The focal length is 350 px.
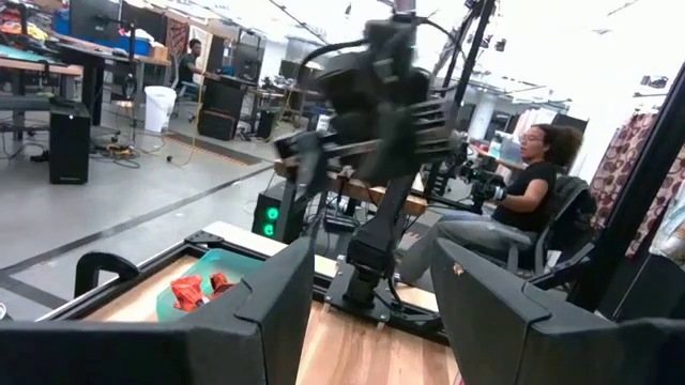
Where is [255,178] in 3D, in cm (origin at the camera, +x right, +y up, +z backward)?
(-112.6, 22.0, -437.0)

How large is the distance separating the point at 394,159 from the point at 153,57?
5.380 meters

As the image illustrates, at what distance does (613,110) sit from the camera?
13.497 ft

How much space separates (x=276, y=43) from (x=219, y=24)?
0.863 metres

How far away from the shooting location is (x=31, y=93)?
308.5 cm

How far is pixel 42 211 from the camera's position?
2.384 m

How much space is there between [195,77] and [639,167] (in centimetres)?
582.5

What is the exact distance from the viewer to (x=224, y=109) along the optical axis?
543.1 cm

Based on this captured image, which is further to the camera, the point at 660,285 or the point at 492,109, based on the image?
the point at 492,109

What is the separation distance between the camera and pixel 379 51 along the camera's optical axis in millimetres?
355

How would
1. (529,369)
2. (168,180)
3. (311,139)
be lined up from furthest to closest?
(168,180) > (311,139) > (529,369)

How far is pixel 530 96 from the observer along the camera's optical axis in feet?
15.168

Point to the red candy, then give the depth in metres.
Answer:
[198,289], 0.528 metres

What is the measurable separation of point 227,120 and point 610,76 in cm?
522.0

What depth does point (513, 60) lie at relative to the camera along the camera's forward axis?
4.583 m

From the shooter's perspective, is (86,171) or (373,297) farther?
(86,171)

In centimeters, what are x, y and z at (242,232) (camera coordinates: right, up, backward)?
(-25.2, -9.2, -85.5)

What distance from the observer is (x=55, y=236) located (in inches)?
84.24

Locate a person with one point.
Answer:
(535,172)
